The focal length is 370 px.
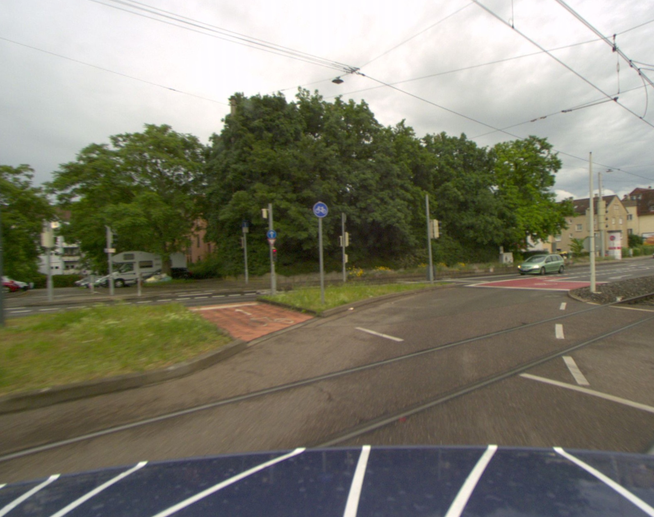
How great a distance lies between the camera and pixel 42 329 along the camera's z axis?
8.15 metres

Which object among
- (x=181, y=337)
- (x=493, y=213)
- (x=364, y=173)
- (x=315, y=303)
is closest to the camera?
(x=181, y=337)

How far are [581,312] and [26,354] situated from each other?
11.1 m

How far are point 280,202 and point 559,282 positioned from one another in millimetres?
14981

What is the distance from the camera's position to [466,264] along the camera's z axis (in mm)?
29108

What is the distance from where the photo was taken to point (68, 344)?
7.09m

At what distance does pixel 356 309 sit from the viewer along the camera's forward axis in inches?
432

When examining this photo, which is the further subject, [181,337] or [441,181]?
[441,181]

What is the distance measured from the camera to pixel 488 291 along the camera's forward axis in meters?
13.8

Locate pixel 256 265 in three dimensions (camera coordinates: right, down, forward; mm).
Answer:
(-4395, 451, 24622)

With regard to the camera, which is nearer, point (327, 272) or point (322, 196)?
point (322, 196)

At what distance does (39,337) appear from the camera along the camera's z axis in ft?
25.3

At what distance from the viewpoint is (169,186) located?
3055 centimetres

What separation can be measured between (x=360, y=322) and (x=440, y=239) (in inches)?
973

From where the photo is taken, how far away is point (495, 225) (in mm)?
33183

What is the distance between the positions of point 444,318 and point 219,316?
19.8 ft

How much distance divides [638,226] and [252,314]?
9286cm

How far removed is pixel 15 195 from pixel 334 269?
2911 centimetres

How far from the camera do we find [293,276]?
24.9 metres

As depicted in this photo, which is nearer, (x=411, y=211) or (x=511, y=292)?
(x=511, y=292)

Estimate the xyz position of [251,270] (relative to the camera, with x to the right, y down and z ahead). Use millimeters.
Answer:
(-4742, 788, 24818)

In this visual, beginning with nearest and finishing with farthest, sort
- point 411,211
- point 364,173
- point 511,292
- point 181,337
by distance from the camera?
point 181,337 → point 511,292 → point 364,173 → point 411,211

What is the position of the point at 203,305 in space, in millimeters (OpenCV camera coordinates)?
(-4292, 1688, 13842)
